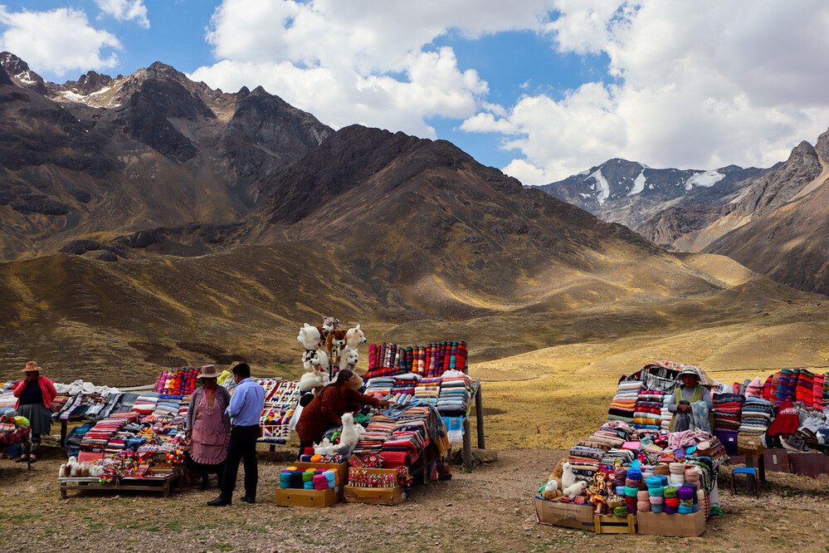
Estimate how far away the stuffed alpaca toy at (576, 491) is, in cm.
759.4
